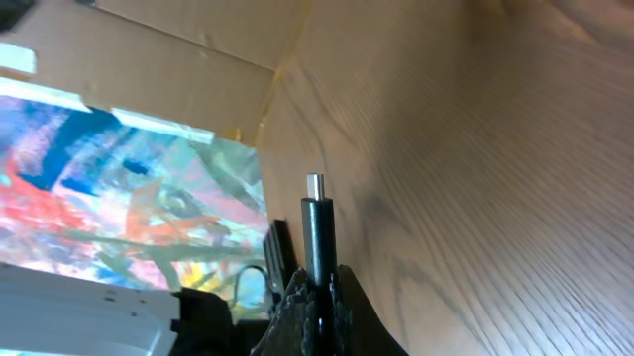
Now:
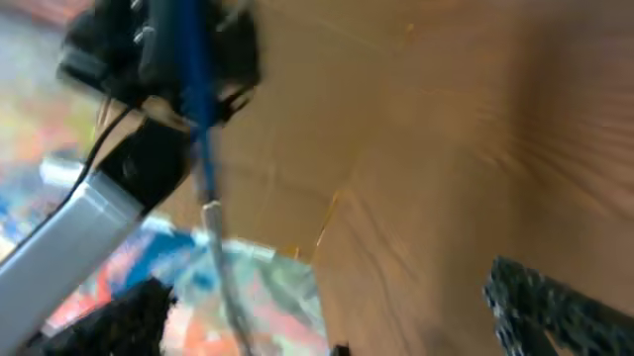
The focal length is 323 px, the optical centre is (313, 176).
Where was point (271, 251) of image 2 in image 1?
[210, 133]
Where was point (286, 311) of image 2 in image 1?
[231, 196]
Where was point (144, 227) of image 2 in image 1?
[53, 102]
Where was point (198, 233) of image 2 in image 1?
[120, 112]
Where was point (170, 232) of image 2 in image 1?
[86, 108]
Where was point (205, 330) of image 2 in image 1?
[146, 216]
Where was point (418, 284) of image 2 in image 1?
[357, 151]
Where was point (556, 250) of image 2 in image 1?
[512, 92]
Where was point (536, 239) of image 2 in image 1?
[491, 83]
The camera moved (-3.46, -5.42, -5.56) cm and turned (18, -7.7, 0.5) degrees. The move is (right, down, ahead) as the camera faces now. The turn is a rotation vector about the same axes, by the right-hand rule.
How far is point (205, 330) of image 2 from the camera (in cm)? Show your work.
Same point in image 1: (146, 216)
Lens distortion: small
Corrected for the turn = (146, 216) rotated by (-18, 7.7, -0.5) degrees = (186, 322)
Shift in x = 186 - 205 = -19 px
Pixels from centre = 186 - 313 = -127 px
Depth = (focal length * move right - pixels from centre * move ahead) / shift = (323 * (-3.46) - (-127) * (-5.56)) / (-19) = (-1117.58 - 706.12) / (-19) = -1823.7 / (-19) = 96.0 cm
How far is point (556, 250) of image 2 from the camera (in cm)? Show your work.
Same point in image 1: (512, 92)
Lens distortion: small
Corrected for the turn = (512, 92) rotated by (-18, 7.7, -0.5) degrees = (569, 190)
Shift in y = 190 - 250 = -60 px
Pixels from centre = 190 - 176 = 14 px
Depth = (focal length * move down - pixels from centre * move ahead) / shift = (323 * (-5.42) - 14 * (-5.56)) / (-60) = (-1750.66 - (-77.84)) / (-60) = -1672.82 / (-60) = 27.9 cm
